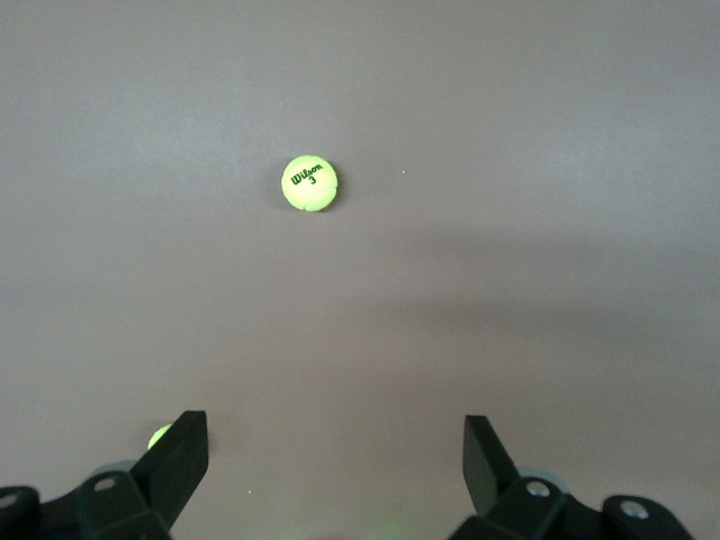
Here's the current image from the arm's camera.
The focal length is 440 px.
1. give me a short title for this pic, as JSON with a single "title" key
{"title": "Tennis balls on a grey surface in front of an open gripper"}
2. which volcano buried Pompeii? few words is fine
Mount Vesuvius
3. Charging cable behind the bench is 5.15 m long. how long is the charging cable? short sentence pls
The charging cable is 5.15 m long.
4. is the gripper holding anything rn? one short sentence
No, the jaws are open with nothing held between them.
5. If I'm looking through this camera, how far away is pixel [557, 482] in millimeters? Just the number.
676
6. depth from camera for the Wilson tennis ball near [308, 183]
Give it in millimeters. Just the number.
520
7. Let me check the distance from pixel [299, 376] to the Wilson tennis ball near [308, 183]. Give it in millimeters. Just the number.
281
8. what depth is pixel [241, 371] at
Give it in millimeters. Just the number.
630
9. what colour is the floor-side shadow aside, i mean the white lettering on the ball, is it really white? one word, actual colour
Black
